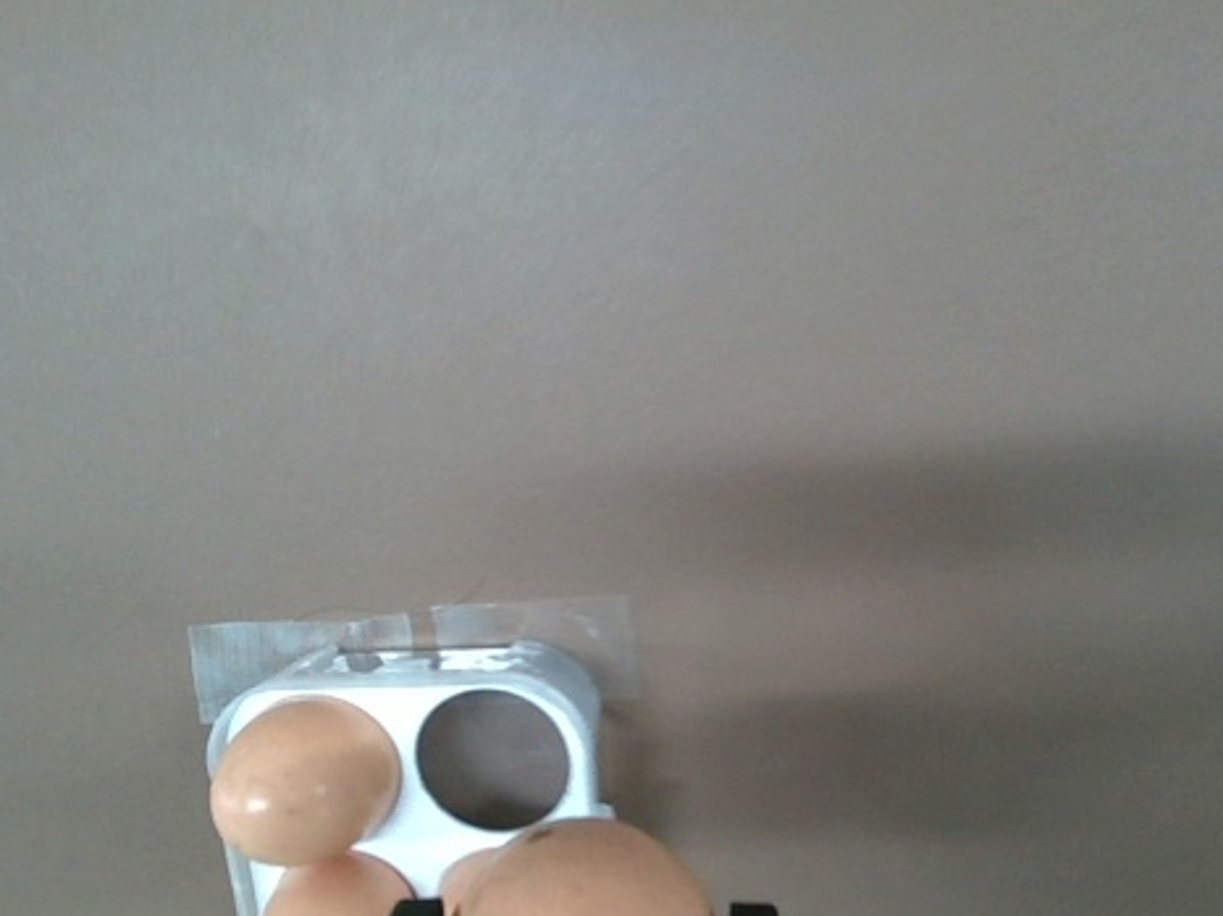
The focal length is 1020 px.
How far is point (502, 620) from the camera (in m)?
0.288
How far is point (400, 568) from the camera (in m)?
0.286
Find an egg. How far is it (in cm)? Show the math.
Location: (310, 775)
Opposite edges: (232, 843), (373, 722)
Size in the image = √((373 − 232)² + (843 − 722)²) = 186 px
True size ≈ 4.2 cm
Distance from the camera = focal length × true size ÷ size in the image = 1020 × 4.2 ÷ 186 = 23.0 cm
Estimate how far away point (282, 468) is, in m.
0.281
